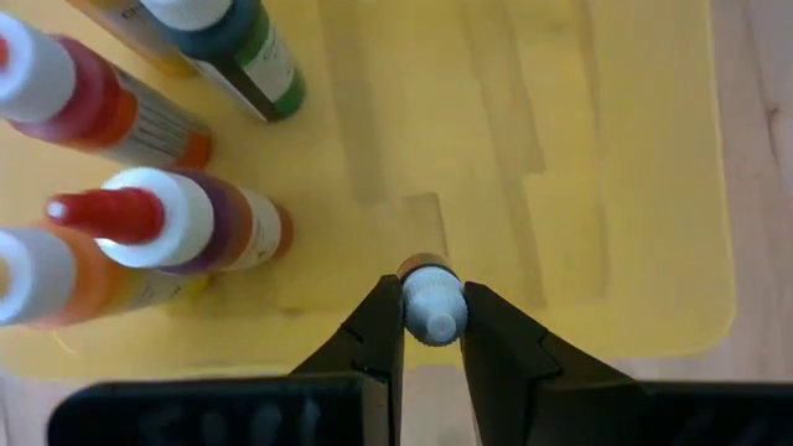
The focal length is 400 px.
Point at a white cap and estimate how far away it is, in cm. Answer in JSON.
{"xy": [37, 69], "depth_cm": 11.3}
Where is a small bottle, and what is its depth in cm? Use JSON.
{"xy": [76, 103], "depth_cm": 12.6}
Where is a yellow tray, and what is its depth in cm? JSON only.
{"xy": [497, 141], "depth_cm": 20.6}
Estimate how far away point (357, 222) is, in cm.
20.4
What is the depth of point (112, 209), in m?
0.09
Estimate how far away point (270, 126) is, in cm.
20.7
